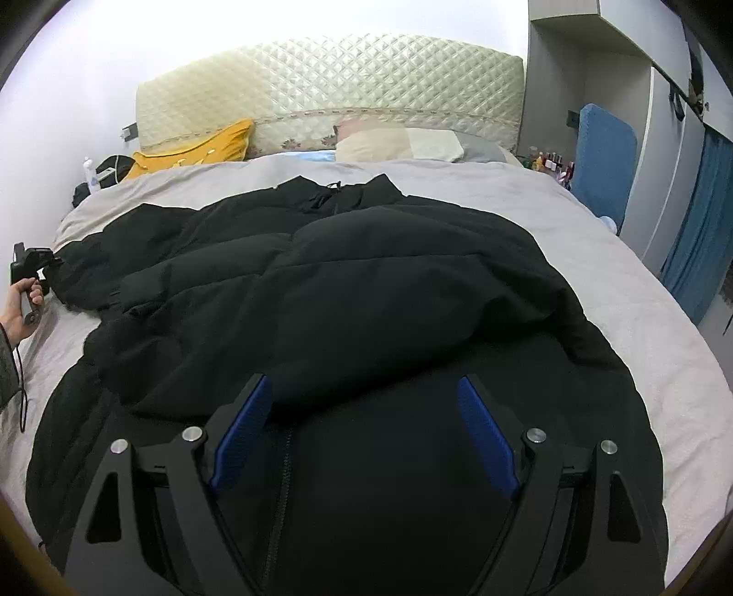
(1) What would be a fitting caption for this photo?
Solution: A gripper's view of a black puffy jacket spread out on a bed.
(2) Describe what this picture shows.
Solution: A black padded garment lies across a bed with pale sheets and a padded headboard, with two gripper fingers in the foreground, a hand holding a dark device at the left edge, and grey and white cabinets at the right.
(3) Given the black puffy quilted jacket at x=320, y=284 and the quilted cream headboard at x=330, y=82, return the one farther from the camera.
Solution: the quilted cream headboard
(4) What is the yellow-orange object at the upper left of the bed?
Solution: It is a pillow.
